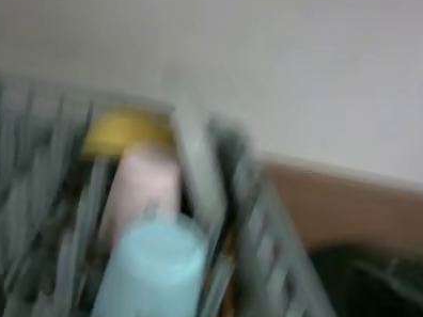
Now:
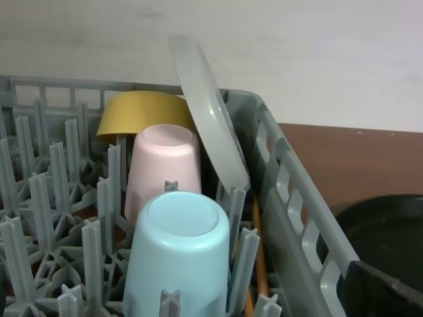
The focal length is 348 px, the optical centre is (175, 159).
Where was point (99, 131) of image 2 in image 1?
[86, 146]
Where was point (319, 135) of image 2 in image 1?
[293, 175]
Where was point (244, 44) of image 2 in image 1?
[235, 78]
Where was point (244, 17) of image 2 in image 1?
[239, 54]
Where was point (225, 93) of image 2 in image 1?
[213, 126]
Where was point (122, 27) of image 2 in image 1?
[120, 42]
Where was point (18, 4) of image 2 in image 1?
[21, 3]
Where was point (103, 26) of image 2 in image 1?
[102, 38]
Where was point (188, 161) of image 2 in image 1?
[170, 190]
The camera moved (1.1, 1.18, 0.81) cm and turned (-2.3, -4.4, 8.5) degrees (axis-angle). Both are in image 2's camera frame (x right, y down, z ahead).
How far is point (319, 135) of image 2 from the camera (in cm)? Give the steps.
Same point in image 1: (293, 175)
Lens distortion: small
Corrected for the turn = (293, 175) rotated by (2.3, 4.4, -8.5) degrees = (324, 141)
Parallax in y = 141 − 135 = 6 px, too small to triangulate
Depth ≈ 59.7 cm
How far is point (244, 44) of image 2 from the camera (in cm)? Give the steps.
Same point in image 1: (235, 78)
Lens distortion: small
Corrected for the turn = (235, 78) rotated by (2.3, 4.4, -8.5) degrees = (250, 52)
Parallax in y = 52 − 44 = 8 px, too small to triangulate
Depth ≈ 56.6 cm
